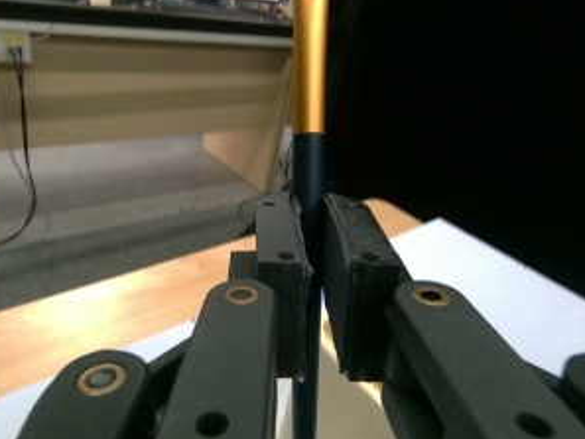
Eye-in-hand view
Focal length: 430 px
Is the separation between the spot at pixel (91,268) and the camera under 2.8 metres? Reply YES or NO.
YES
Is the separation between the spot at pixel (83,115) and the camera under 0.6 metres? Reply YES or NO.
NO
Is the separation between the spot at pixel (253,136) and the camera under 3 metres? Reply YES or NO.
YES
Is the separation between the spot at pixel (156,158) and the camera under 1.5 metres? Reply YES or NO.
NO
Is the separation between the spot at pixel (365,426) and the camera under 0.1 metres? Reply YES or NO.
NO
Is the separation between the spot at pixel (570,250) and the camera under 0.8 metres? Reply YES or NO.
NO
